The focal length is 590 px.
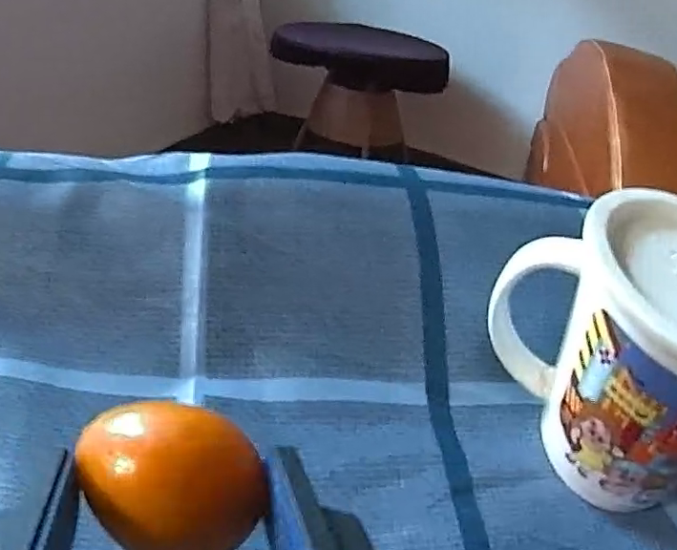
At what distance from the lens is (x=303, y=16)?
2.313 m

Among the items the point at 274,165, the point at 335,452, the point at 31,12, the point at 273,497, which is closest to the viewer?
the point at 273,497

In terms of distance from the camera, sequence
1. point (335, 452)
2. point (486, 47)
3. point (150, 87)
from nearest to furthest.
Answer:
point (335, 452) → point (150, 87) → point (486, 47)

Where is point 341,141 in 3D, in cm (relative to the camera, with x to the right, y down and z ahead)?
(2.3, -45.1, 196.9)

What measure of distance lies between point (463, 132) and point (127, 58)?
135.1 centimetres

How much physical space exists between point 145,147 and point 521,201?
1.949m

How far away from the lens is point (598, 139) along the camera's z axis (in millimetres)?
1094

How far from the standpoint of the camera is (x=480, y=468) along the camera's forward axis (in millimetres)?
219

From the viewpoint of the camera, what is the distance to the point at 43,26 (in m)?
1.385

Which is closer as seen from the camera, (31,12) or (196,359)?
(196,359)

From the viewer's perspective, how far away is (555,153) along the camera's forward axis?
5.197 ft

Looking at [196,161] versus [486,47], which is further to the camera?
[486,47]

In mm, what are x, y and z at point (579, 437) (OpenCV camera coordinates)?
(96, 58, 206)

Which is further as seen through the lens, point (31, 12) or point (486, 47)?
point (486, 47)

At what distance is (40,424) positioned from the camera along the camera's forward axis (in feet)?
0.628

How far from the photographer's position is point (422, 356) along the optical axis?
0.251 meters

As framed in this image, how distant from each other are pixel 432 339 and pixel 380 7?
2.251m

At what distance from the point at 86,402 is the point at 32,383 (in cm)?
2.4

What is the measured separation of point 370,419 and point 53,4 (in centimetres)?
163.5

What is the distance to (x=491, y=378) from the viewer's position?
0.254 meters

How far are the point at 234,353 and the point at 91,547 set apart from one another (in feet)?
0.329

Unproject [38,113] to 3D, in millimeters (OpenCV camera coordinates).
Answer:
(-831, -485, 1470)

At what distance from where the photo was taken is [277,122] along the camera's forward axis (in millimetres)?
2477
